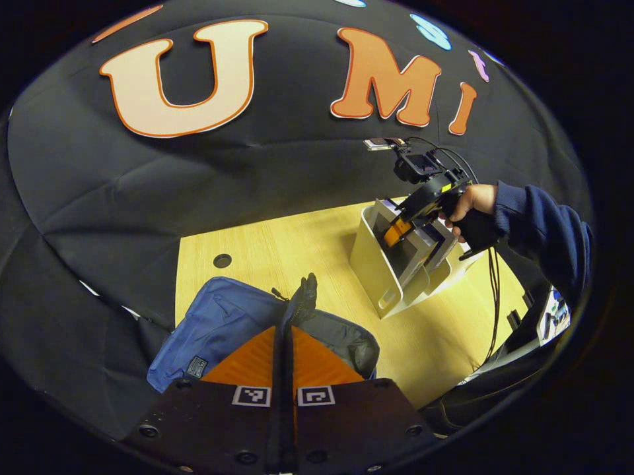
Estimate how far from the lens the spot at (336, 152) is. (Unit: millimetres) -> It's about 539 mm away.
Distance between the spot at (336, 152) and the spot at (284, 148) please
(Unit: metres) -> Around 0.153 m, point to point.
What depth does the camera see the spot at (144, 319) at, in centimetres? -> Estimated at 60.3 cm.
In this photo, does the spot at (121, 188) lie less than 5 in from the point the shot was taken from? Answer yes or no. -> no
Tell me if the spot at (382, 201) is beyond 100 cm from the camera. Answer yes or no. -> no
